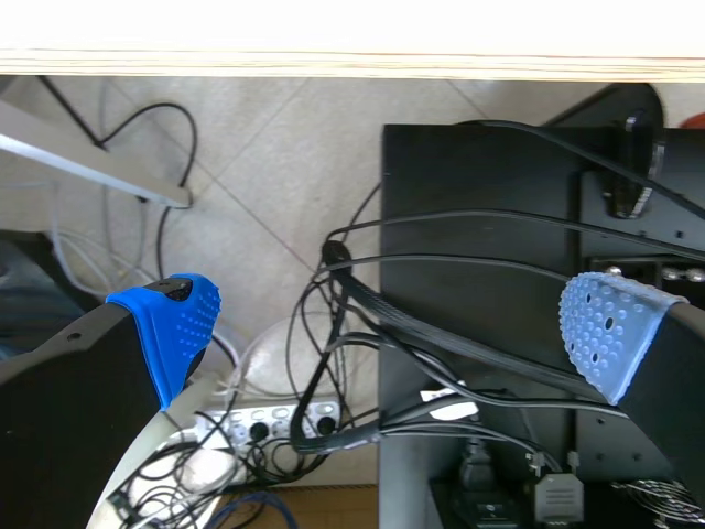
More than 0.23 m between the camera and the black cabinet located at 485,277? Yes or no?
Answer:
Yes
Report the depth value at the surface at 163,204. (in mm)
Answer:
It's 824 mm away.
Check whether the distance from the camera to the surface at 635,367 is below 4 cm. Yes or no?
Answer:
No
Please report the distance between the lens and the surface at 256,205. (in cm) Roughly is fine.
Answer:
About 83 cm from the camera.
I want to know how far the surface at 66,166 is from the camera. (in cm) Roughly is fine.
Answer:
I'd say 46 cm.
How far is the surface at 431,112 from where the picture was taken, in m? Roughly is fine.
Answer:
Estimated at 0.82 m.
